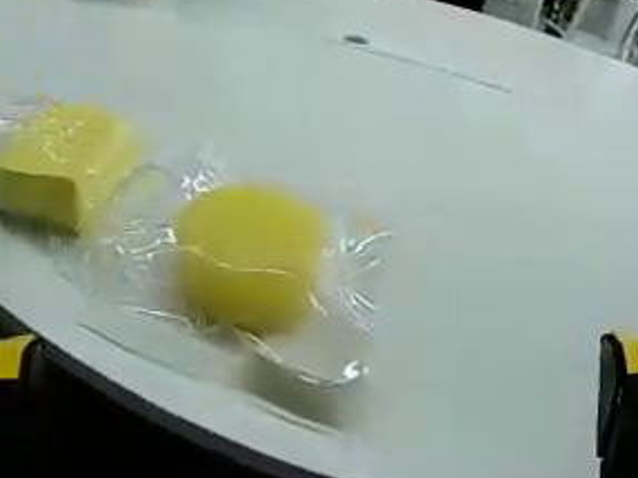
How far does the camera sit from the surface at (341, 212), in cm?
32.6 cm
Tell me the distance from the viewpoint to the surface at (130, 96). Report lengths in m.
0.403 m
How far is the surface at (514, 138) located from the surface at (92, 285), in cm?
42.9 cm
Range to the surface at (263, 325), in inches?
9.3 in
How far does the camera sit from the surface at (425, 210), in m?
0.342 m
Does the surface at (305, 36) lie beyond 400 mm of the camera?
yes
